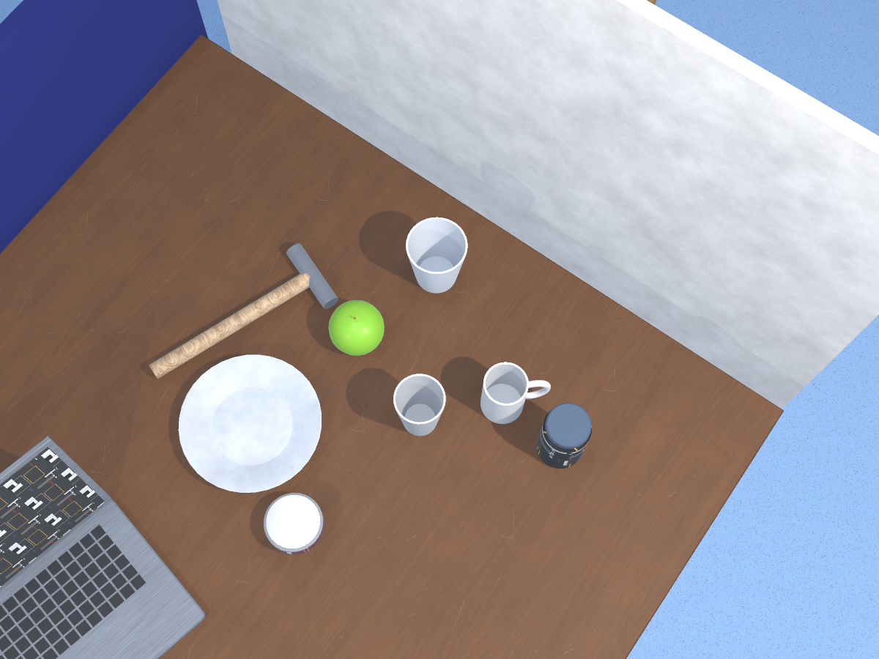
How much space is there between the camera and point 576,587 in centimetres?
169.2

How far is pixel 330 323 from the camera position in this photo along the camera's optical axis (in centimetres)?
176.5

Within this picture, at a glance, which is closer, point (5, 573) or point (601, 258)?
point (5, 573)

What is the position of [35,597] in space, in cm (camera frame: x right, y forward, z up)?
(-57.0, 166.7, -37.8)

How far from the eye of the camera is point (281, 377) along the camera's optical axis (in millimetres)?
1780

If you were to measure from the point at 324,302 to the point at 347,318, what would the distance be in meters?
0.08

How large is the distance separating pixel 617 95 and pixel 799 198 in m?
0.26

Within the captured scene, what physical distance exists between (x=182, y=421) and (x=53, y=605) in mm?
311

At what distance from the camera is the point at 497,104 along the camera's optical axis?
5.603ft

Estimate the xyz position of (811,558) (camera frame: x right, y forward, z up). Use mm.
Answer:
(758, 2408, -467)

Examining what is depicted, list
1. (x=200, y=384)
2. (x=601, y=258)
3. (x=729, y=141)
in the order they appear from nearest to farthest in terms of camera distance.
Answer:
(x=729, y=141) → (x=200, y=384) → (x=601, y=258)

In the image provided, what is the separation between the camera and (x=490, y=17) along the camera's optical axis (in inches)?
60.21

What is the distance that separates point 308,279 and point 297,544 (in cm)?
41.0

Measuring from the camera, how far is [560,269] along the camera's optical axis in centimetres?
185.9

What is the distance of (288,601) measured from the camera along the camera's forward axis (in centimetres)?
168.1

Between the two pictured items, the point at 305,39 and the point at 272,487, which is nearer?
the point at 272,487

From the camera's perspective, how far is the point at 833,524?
243.2 centimetres
